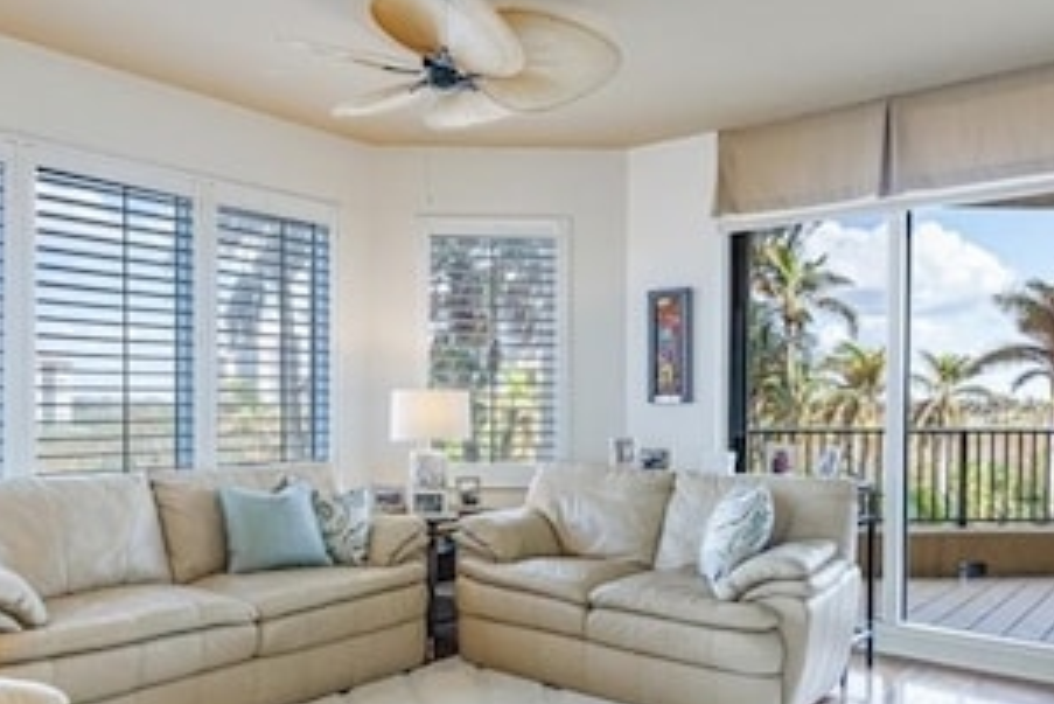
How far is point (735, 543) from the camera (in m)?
3.578
